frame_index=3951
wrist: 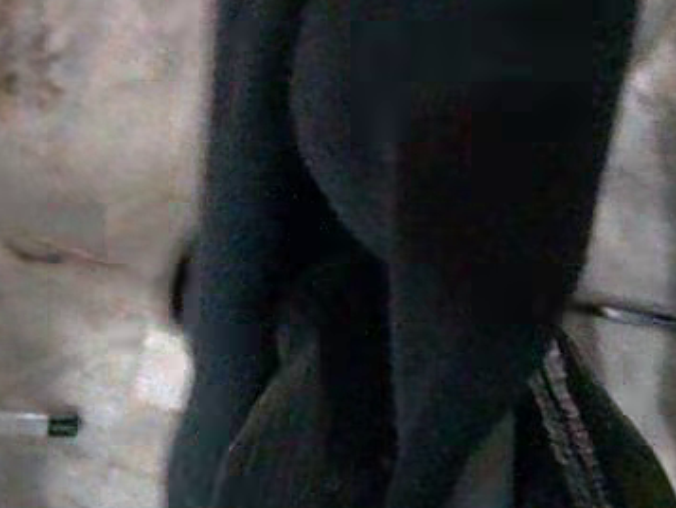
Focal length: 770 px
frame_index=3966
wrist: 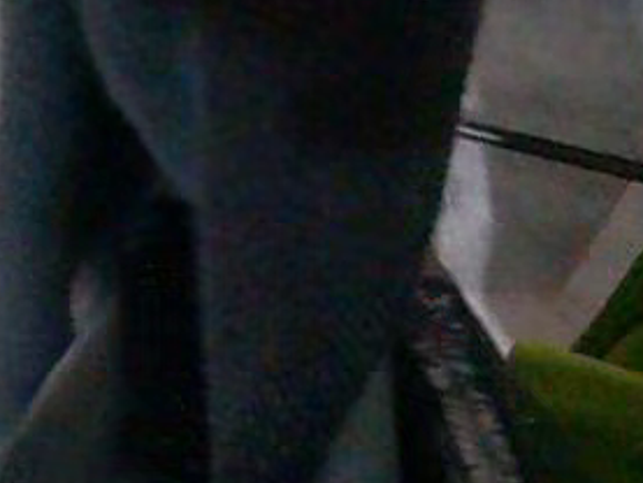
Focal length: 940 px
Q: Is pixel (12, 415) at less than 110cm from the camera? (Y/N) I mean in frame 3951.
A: Y
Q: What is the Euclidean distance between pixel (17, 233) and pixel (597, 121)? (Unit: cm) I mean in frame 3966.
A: about 82.0cm
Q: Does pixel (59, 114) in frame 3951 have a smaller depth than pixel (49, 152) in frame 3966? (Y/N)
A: N
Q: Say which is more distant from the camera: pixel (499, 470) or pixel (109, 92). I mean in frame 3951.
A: pixel (109, 92)
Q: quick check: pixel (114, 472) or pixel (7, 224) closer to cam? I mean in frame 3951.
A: pixel (114, 472)
